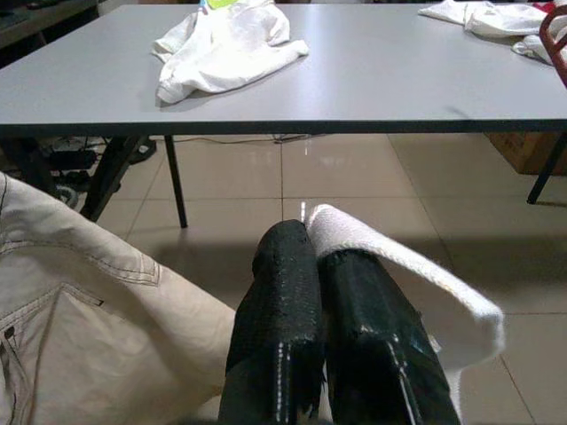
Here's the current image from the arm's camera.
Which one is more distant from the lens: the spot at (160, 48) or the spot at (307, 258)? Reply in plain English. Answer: The spot at (160, 48), I'd say.
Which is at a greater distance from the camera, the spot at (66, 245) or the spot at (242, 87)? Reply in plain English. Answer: The spot at (242, 87) is deeper.
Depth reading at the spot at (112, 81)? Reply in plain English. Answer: The camera is 45.6 centimetres from the spot at (112, 81).
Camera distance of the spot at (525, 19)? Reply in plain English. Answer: The camera is 57.8 centimetres from the spot at (525, 19).
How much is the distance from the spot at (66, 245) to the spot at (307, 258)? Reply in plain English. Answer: My estimate is 21.2 centimetres.
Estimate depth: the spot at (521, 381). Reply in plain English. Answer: About 85.2 centimetres.
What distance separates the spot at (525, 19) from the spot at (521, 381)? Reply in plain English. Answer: Best guess: 78.3 centimetres.
